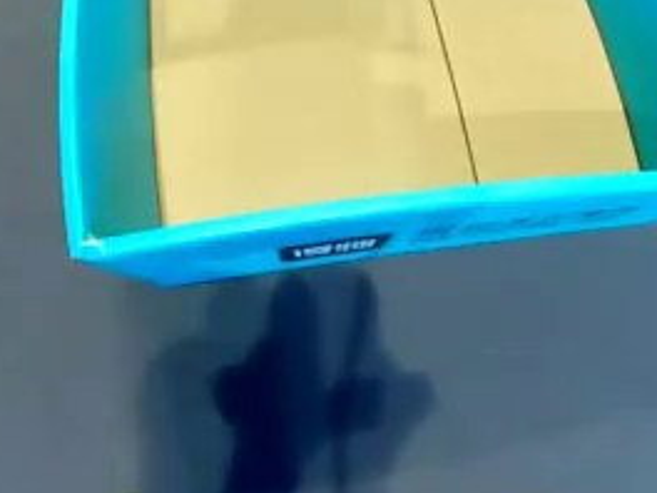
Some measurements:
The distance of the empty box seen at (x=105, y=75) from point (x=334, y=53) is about 17.0 centimetres.
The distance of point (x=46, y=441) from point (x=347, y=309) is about 23.1 centimetres.
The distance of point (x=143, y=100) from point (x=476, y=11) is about 25.4 centimetres.
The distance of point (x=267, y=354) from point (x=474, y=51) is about 26.4 centimetres.
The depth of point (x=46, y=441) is 31.2 centimetres.
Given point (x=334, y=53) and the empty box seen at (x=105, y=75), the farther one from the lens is point (x=334, y=53).
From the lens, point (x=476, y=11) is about 37.1 centimetres away.
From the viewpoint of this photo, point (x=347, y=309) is 33.7 centimetres away.
